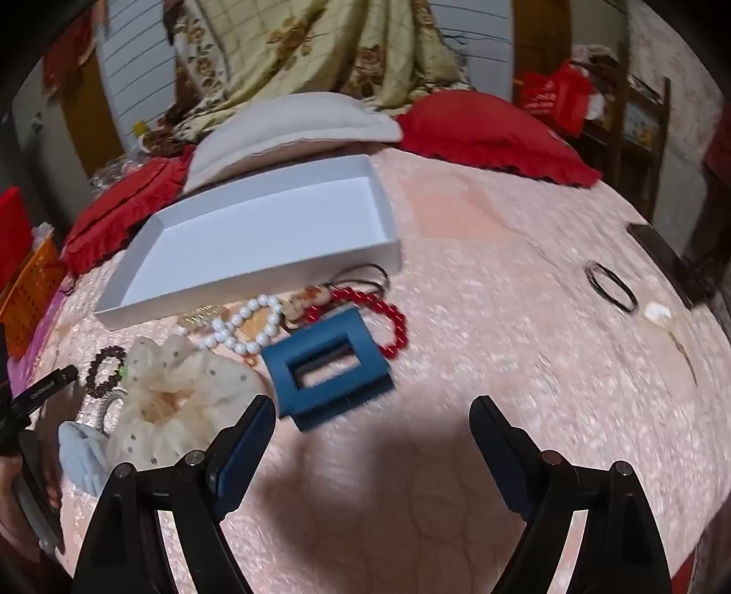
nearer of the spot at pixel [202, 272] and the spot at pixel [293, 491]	the spot at pixel [293, 491]
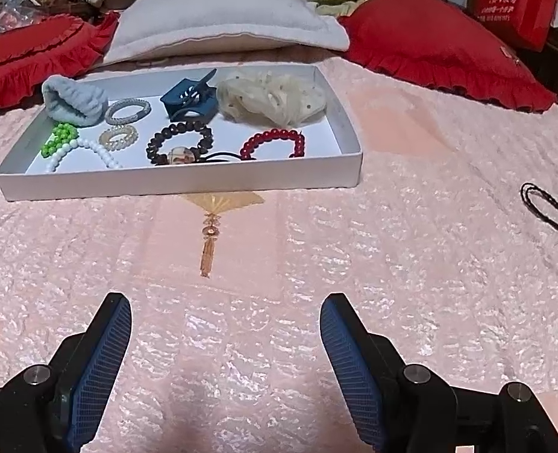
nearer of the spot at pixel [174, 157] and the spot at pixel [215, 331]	the spot at pixel [215, 331]
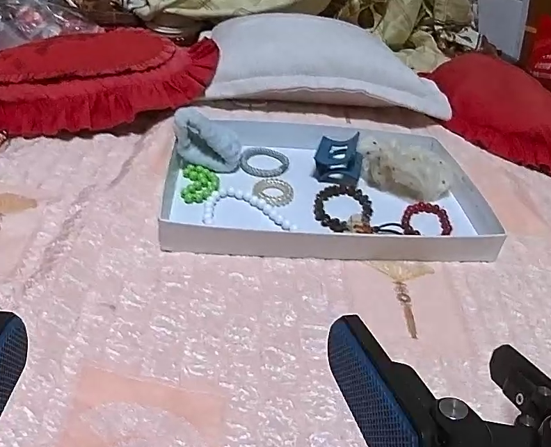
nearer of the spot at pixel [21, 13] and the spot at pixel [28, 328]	the spot at pixel [28, 328]
